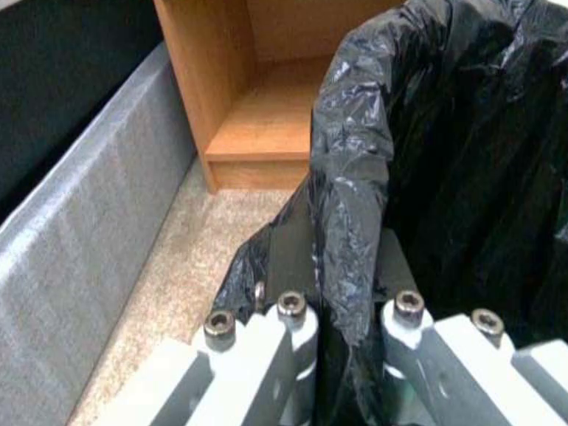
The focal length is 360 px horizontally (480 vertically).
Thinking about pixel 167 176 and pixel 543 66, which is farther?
pixel 167 176

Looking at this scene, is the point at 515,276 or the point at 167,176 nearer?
the point at 515,276

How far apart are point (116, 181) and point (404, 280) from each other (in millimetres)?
502

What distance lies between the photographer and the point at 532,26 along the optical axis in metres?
0.164

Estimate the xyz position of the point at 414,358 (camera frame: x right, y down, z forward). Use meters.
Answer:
(0.033, 0.027, 0.088)

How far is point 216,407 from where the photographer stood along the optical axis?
69 mm

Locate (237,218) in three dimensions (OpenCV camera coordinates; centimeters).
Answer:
(-7.8, 0.8, 62.2)

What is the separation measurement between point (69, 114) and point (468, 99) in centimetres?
50.6

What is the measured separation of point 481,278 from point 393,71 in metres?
0.119

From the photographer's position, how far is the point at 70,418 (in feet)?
1.430

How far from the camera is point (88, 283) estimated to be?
46.5cm

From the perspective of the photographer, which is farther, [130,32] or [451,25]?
[130,32]

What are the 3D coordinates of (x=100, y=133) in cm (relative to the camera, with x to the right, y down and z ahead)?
(-25.8, -8.4, 51.5)

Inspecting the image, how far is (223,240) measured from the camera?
0.594 metres

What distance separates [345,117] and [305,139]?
50.0 cm

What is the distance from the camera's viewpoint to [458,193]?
0.193 meters

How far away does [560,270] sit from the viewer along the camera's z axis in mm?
188

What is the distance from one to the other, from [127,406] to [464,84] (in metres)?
0.169

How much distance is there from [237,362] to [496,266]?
0.591 feet

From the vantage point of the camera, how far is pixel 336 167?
0.369 feet

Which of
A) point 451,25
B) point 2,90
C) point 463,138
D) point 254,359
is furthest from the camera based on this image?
point 2,90

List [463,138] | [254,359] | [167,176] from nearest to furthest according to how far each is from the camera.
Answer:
[254,359], [463,138], [167,176]

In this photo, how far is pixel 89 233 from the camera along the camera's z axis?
471mm
